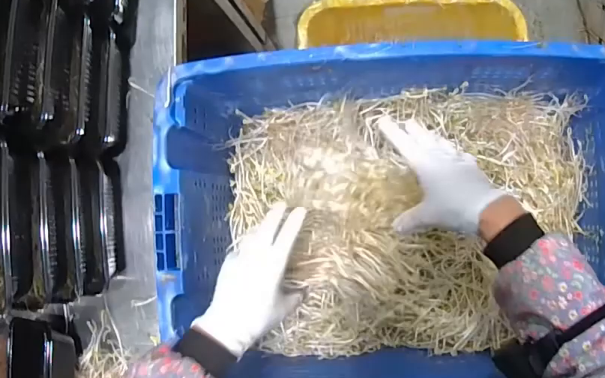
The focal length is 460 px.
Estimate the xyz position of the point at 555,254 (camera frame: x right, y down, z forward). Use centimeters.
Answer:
(21.8, 5.2, 35.1)

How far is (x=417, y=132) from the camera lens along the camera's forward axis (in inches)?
20.39

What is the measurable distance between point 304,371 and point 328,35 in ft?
2.063

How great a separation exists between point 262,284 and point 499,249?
0.243 metres

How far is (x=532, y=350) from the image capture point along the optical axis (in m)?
0.361

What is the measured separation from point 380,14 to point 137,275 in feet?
2.132

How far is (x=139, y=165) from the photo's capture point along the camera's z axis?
0.600 m

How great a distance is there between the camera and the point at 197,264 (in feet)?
1.794

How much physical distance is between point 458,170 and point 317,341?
30.1 cm

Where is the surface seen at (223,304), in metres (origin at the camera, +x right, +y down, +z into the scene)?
(-0.082, 0.121, 0.467)

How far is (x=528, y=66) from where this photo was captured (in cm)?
48.8

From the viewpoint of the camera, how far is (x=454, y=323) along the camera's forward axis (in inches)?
22.56

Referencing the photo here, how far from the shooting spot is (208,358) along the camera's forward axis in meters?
0.419

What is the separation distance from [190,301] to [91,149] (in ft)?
0.754

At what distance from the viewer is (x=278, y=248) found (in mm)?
501

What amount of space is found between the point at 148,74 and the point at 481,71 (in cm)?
43.6

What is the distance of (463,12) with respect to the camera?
0.777 m

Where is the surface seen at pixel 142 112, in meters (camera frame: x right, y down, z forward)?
(-0.219, -0.108, 0.605)
